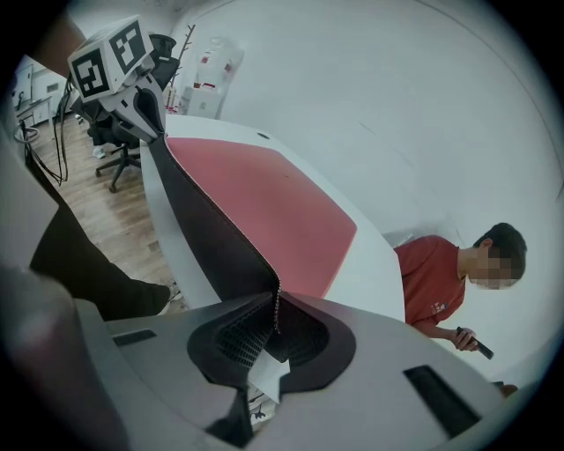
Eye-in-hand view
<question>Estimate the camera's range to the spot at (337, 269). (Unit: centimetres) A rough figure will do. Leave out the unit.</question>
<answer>19</answer>
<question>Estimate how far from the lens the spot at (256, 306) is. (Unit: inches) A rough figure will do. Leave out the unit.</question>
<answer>3</answer>
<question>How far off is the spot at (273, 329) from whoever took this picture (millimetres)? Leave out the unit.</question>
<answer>96</answer>
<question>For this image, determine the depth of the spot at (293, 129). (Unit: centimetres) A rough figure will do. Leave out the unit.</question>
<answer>66</answer>
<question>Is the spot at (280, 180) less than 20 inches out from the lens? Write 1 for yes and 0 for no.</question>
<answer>1</answer>
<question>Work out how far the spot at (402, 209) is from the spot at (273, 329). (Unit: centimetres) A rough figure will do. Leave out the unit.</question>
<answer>73</answer>
